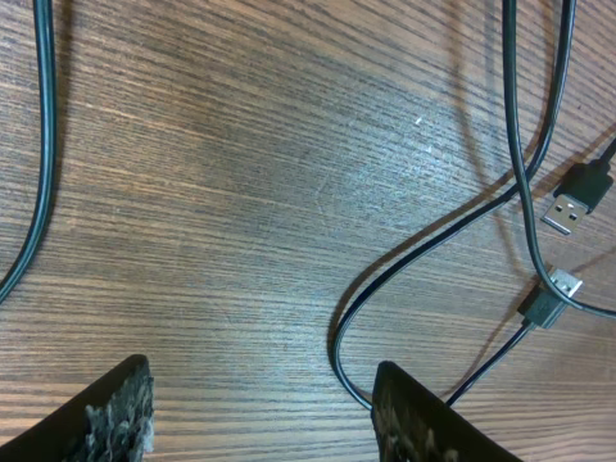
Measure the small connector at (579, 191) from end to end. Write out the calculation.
Actual size ≈ 3.2 cm
Edges: (554, 226), (601, 162)
Apparent size = √((601 - 554)² + (226 - 162)²) = 79 px
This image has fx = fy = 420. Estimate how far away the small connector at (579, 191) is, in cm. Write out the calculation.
Distance from the camera = focal length · actual size / apparent size = 420 · 3.2 / 79 = 17.0 cm
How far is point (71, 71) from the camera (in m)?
0.097
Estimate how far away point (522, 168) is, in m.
0.156
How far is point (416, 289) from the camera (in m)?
0.173
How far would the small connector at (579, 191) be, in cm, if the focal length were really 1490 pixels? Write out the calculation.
Distance from the camera = focal length · actual size / apparent size = 1490 · 3.2 / 79 = 60.4 cm
